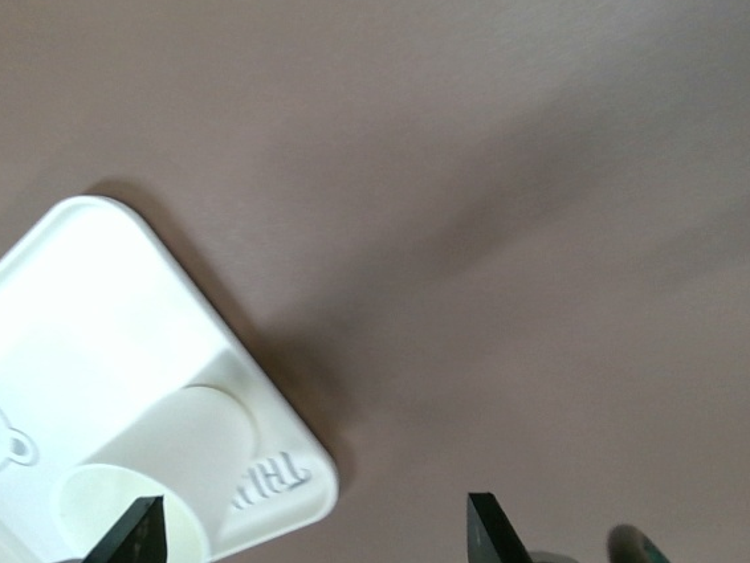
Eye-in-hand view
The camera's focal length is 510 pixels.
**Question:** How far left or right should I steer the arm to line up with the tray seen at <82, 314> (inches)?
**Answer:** 5.6 in left.

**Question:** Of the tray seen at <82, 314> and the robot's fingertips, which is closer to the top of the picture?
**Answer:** The tray seen at <82, 314>.

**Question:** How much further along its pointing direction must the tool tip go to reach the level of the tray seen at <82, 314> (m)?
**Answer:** 0.136 m.

